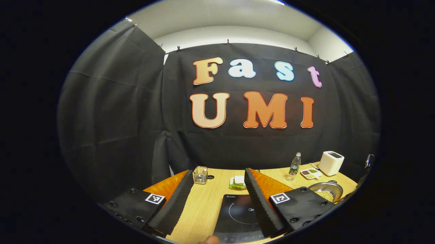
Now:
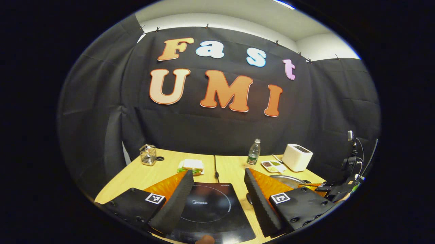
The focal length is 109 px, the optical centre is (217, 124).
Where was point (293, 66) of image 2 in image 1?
[317, 73]
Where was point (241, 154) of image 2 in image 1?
[282, 166]
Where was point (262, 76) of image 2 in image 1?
[293, 90]
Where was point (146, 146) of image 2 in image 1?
[199, 168]
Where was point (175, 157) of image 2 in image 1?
[224, 174]
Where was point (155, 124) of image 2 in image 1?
[201, 146]
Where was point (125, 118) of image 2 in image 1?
[170, 141]
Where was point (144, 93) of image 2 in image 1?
[186, 118]
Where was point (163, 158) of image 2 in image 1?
[213, 176]
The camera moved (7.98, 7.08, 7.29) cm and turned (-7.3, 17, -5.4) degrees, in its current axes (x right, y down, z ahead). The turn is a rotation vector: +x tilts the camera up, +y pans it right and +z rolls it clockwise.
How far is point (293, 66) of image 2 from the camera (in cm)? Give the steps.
Same point in image 1: (317, 73)
Lens distortion: too large to triangulate
Estimated depth ≈ 76.4 cm
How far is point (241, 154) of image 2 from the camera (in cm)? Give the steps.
Same point in image 1: (282, 166)
Lens distortion: too large to triangulate
Estimated depth ≈ 85.7 cm
